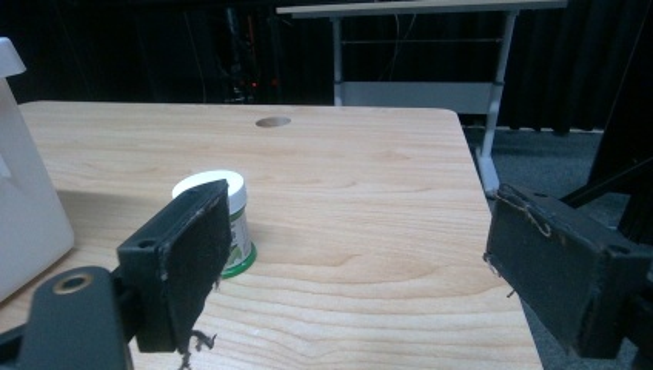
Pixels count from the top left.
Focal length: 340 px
camera to the spot at 265,150 distance pls
(a) 38 centimeters
(b) 55 centimeters
a
I want to know how far the spot at 156,133 is from the camera.
(a) 45 centimeters
(b) 22 centimeters
(c) 11 centimeters
(d) 5 centimeters
a
Roughly how far is the spot at 156,133 from the spot at 271,47 in the actual scene?
(a) 107 centimeters
(b) 182 centimeters
b
distance from camera to the spot at 33,324?
(a) 3 centimeters
(b) 5 centimeters
b
The spot at 376,68 — depth?
(a) 95 centimeters
(b) 43 centimeters
(c) 449 centimeters
(d) 206 centimeters
d
how far away is the spot at 458,154 from the camera in this shot
(a) 102 centimeters
(b) 35 centimeters
(c) 173 centimeters
(d) 60 centimeters
b
